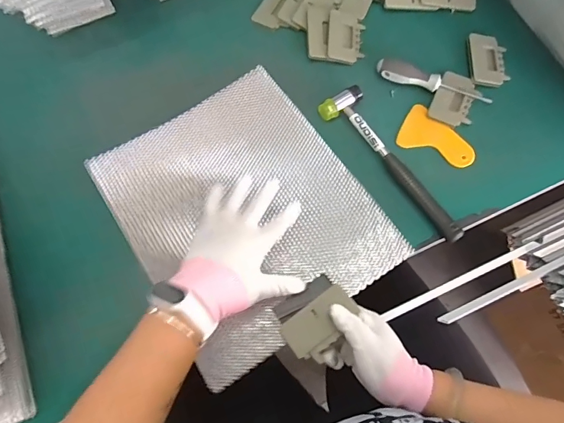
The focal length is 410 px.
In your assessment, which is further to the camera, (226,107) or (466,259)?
(466,259)

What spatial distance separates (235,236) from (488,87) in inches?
16.05

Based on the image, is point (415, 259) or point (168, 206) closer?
point (168, 206)

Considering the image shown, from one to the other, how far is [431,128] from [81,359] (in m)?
0.588

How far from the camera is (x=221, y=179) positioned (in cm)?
49.4

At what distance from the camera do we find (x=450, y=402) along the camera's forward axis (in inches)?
16.00

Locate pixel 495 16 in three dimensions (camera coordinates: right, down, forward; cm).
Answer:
(32.2, -29.5, 61.5)

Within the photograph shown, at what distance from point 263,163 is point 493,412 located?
14.31 inches

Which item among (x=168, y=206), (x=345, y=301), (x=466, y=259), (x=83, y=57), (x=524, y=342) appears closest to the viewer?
(x=345, y=301)

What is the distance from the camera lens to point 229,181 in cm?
49.2

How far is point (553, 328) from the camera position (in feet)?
2.541

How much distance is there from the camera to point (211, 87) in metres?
0.613

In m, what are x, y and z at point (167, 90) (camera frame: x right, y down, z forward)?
(-0.174, -0.184, 0.614)

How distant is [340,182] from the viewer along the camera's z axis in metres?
0.511

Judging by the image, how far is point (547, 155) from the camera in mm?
538

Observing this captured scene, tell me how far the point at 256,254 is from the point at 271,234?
32mm

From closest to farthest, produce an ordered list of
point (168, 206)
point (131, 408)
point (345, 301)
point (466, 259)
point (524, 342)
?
point (131, 408)
point (345, 301)
point (168, 206)
point (524, 342)
point (466, 259)

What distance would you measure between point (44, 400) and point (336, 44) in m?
0.634

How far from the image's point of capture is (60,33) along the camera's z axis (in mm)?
610

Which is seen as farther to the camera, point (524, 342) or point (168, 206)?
point (524, 342)

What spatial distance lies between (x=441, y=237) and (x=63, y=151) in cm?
53.4

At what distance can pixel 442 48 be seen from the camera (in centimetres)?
60.5

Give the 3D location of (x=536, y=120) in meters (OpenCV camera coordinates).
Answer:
(0.341, -0.121, 0.544)
